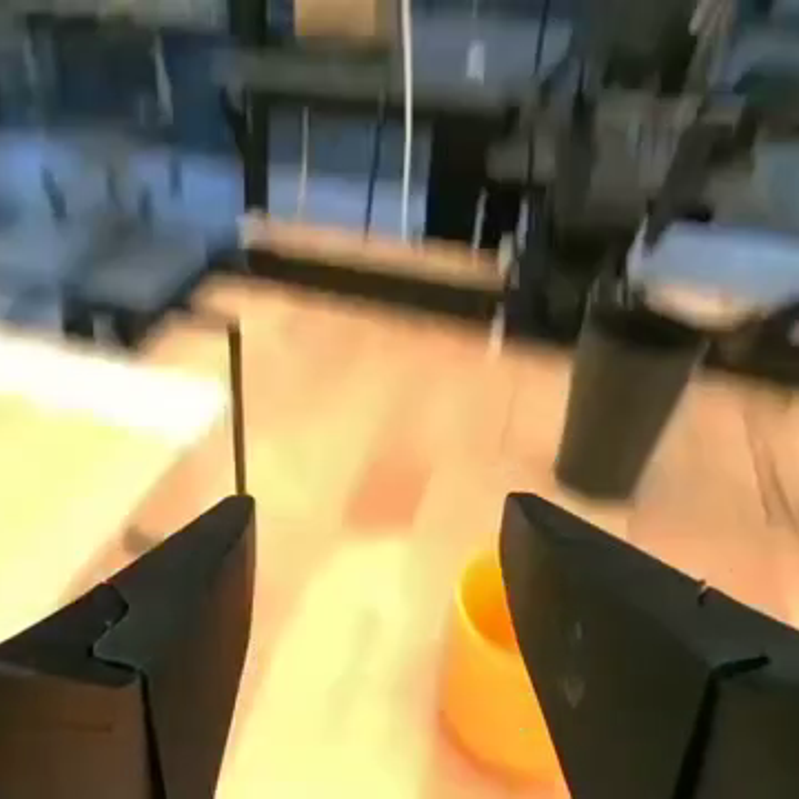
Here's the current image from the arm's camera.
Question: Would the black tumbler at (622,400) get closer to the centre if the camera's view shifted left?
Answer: no

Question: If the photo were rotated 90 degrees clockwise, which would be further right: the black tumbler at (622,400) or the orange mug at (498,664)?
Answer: the black tumbler

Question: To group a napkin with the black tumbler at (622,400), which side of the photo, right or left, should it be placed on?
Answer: right

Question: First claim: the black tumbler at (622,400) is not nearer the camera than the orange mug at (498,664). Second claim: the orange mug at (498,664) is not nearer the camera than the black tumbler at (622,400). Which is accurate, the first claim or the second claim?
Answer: the first claim

